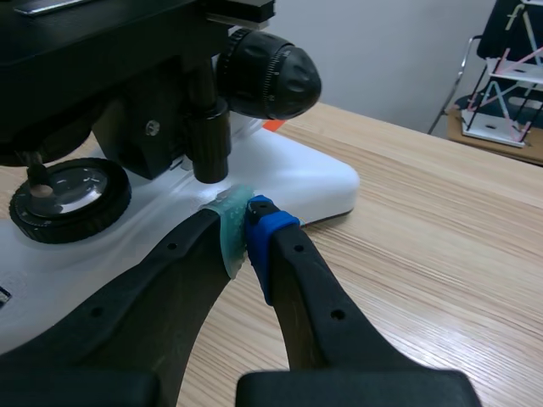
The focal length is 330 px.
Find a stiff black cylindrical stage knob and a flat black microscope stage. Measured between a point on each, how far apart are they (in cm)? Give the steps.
Stiff black cylindrical stage knob: pixel (208, 136), depth ≈ 17.9 cm
Flat black microscope stage: pixel (86, 35), depth ≈ 10.4 cm
Difference across the image ≈ 3.0 cm
Depth difference = 17.9 − 10.4 = 7.5 cm
Straight-line distance = √(difference across the image² + depth difference²) = √(3.0² + 7.5²) = 8.1 cm
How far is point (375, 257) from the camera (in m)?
0.27
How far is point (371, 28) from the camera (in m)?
1.11
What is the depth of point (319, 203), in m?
0.27
